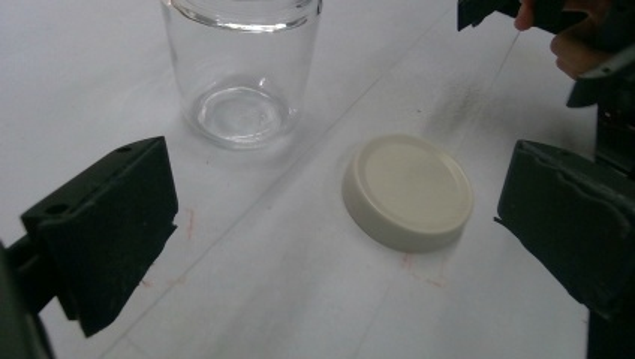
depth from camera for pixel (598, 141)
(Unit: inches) 12.5 in
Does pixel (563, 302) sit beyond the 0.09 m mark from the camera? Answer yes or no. Yes
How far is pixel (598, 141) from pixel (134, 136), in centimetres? 41.1 cm
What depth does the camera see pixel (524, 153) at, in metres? 0.074 m
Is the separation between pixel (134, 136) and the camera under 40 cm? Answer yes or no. Yes
